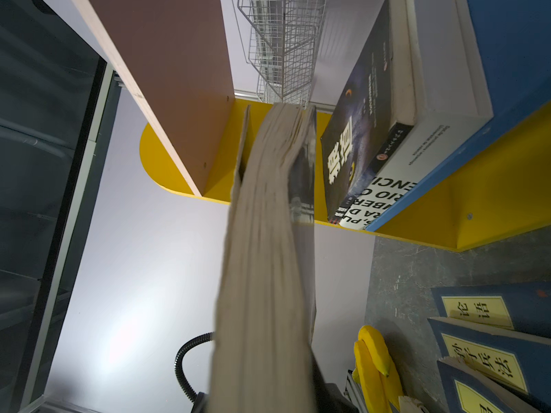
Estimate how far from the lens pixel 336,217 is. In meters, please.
Estimated at 0.33 m.

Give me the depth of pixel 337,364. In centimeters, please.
That's 70 cm.

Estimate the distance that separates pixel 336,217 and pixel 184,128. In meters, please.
I'd say 0.23 m.

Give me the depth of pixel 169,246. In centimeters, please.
It's roughly 76 cm from the lens.

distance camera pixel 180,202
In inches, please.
Roughly 30 in.

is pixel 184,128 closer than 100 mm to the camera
no

